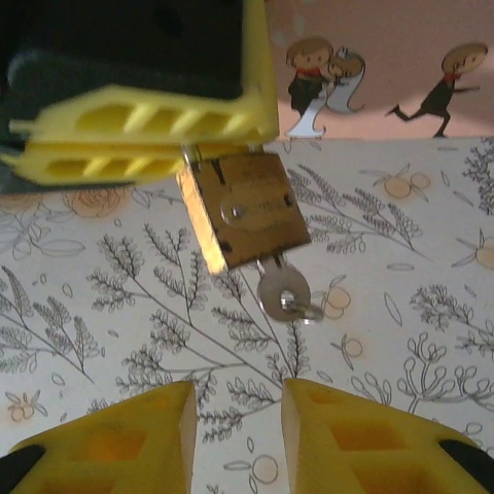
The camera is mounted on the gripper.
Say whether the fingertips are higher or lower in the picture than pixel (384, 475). Higher.
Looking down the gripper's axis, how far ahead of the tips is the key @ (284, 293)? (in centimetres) 1.4 centimetres.
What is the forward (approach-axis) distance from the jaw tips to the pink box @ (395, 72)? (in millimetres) 67 millimetres.
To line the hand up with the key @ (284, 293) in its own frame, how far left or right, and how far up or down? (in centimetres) Right by 1.1 centimetres / up by 2.0 centimetres.
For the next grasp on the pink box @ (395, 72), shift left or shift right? Right.
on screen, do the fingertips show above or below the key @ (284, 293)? Below.
